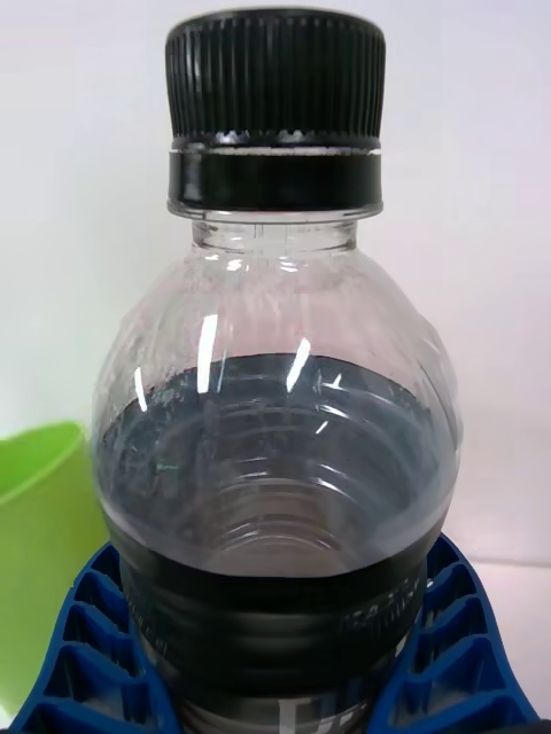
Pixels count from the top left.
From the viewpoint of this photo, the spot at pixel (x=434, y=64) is 10.4 in away.
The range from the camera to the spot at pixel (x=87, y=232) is 16.6 in.
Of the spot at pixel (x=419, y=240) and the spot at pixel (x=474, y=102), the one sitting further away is the spot at pixel (x=419, y=240).
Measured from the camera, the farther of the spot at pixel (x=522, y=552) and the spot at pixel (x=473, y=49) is the spot at pixel (x=522, y=552).
